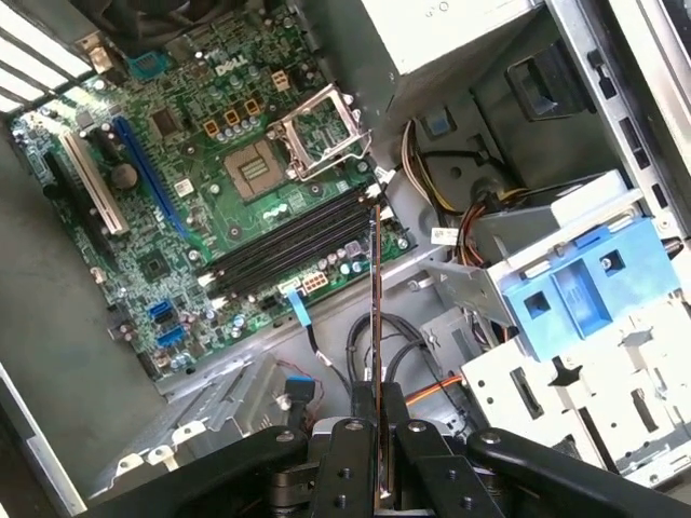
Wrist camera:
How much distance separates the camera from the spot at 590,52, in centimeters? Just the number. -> 21
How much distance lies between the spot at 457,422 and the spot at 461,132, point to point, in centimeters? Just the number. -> 25
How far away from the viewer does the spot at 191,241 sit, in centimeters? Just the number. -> 35
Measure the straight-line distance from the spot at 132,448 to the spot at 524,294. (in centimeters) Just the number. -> 24
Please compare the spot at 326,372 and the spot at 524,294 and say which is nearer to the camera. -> spot at 524,294
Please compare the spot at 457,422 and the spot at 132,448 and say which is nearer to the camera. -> spot at 132,448
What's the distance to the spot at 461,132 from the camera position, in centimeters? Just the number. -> 37
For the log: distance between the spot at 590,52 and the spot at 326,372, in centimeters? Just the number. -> 29
